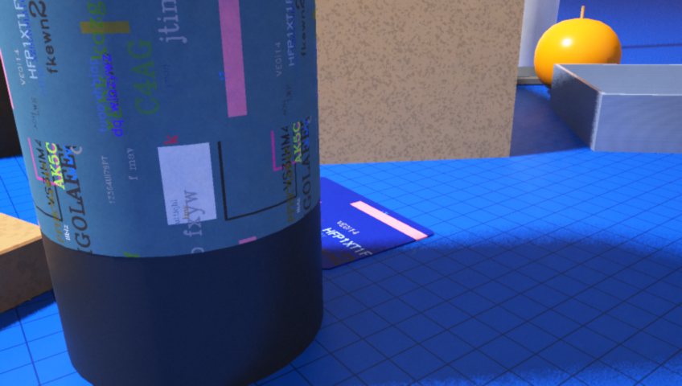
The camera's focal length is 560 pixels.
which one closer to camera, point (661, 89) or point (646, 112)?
point (646, 112)

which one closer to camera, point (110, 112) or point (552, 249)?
point (110, 112)

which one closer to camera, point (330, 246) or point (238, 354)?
point (238, 354)

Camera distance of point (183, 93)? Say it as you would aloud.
one hundred thirteen millimetres

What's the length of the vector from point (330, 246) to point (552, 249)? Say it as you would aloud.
eighty-five millimetres

